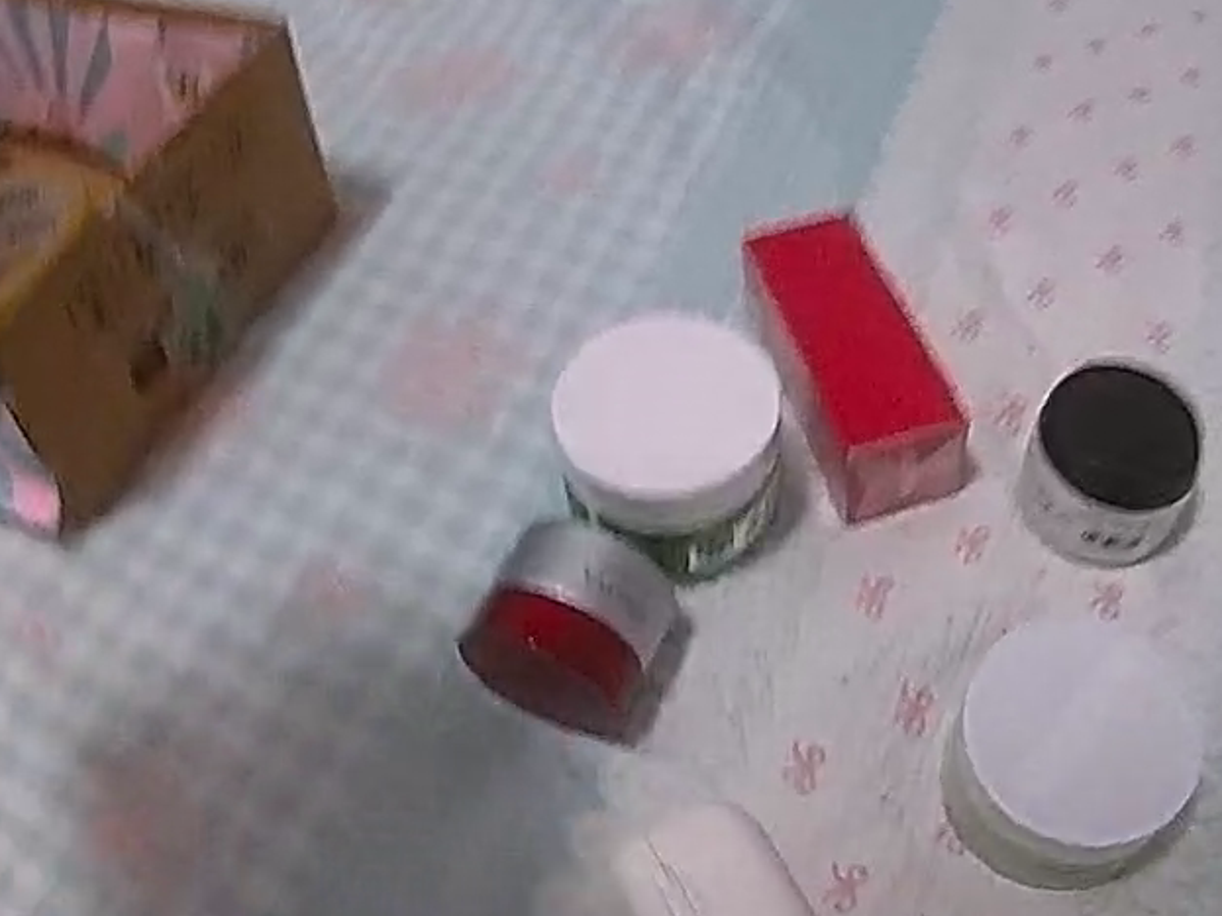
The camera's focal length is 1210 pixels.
The open cardboard box @ (220, 244) would fall on which page of a book spread, left or right, if the image is printed as-is?
Left
If you had to point to where the red box @ (858, 371) isn't, would you point left or right of centre?
Left
If the arm must stay on the far side of the white-lidded green jar @ (671, 440) from the black-lidded jar @ (1113, 459), which side of the white-lidded green jar @ (671, 440) should it be on, left or right?
Left
